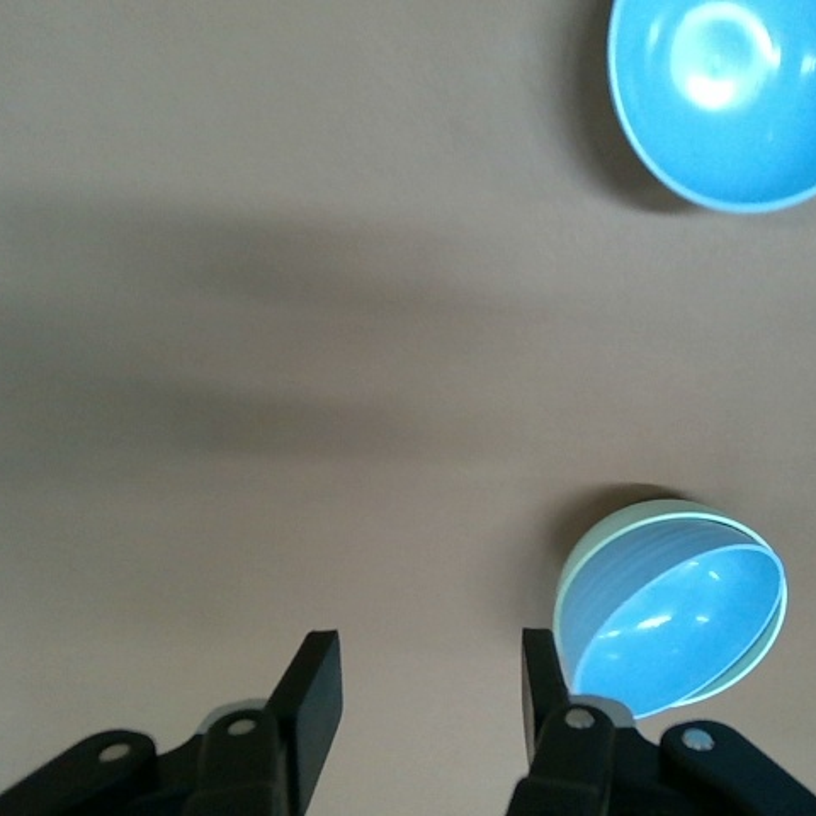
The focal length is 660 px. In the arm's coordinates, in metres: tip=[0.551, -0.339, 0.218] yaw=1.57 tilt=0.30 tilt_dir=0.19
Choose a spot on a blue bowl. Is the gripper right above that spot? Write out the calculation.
Blue bowl: at (684, 624)
Going straight down, the gripper lands at: (429, 379)
Gap right in the image ≈ 0.145 m
Gap up in the image ≈ -0.148 m
Image right, in the arm's axes = (cos(yaw), sin(yaw)) = (cos(1.57), sin(1.57)) = (0.001, 1.000)
Image up, in the arm's axes = (-sin(yaw), cos(yaw)) = (-1.000, 0.001)
Move = gap right × image right + gap up × image up = 0.145 × (0.001, 1.000) + (-0.148) × (-1.000, 0.001) = (0.148, 0.145) m
New position = tip + move = (0.551, -0.339) + (0.148, 0.145) = (0.699, -0.194) m
Distance to move = √(0.148² + 0.145²) = 0.207 m
Lined up (within 0.02 m)? 0.207 ≥ 0.02, so no
